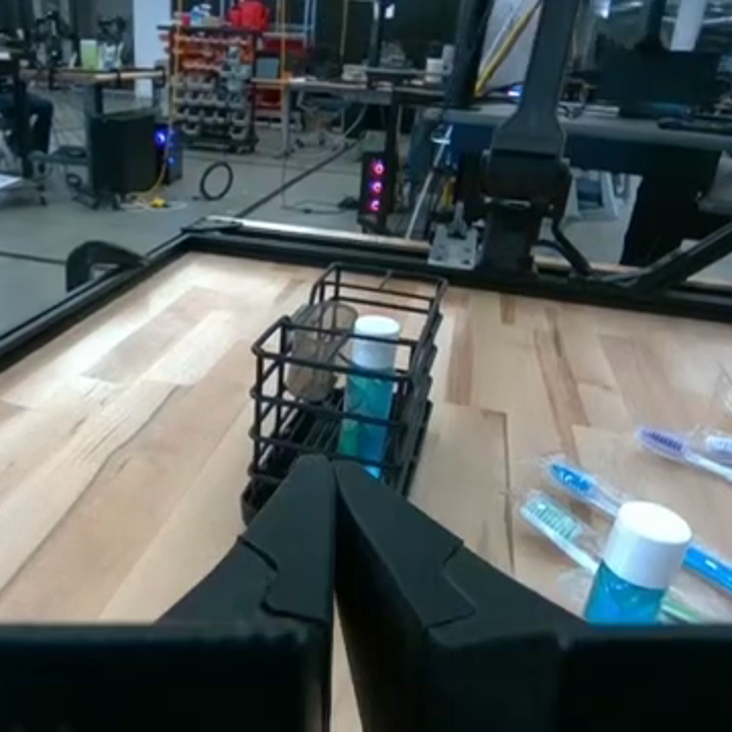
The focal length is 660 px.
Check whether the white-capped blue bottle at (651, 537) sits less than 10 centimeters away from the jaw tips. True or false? False.
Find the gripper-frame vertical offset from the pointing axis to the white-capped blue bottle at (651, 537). 7.2 centimeters down.
